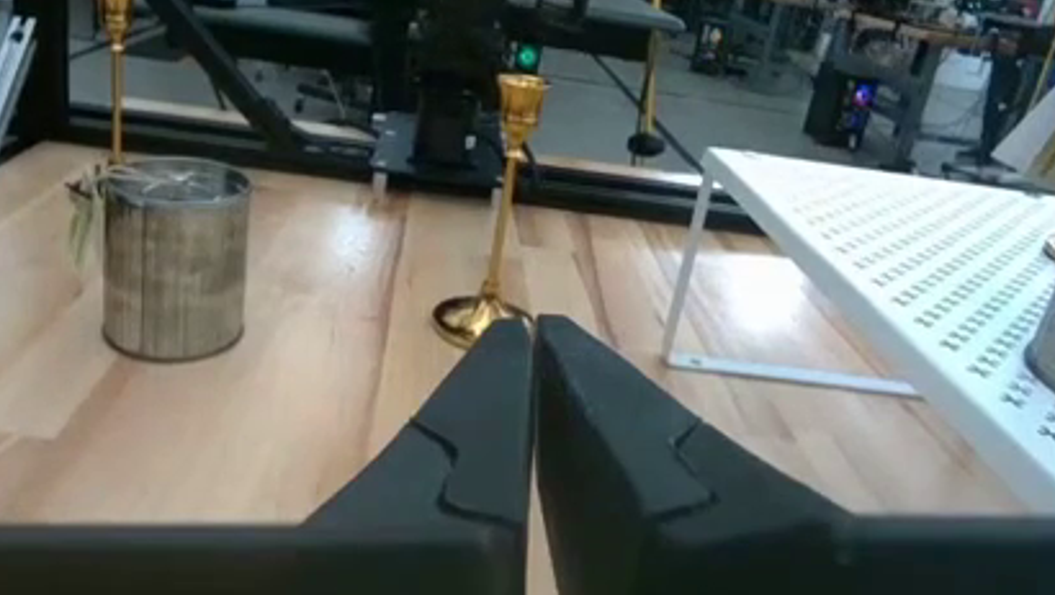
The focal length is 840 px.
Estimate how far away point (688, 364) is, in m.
0.52
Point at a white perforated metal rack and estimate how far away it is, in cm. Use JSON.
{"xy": [914, 245], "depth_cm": 36.5}
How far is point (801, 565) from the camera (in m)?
0.04
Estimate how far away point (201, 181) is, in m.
0.45
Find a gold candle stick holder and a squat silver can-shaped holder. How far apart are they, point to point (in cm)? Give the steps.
Gold candle stick holder: pixel (464, 315), depth: about 53.1 cm
Squat silver can-shaped holder: pixel (178, 199), depth: about 42.5 cm
Offset across the image: about 16.3 cm
Depth offset = 53.1 - 42.5 = 10.6 cm
Straight-line distance = sqrt(offset across the image^2 + depth offset^2) = sqrt(16.3^2 + 10.6^2) = 19.4 cm
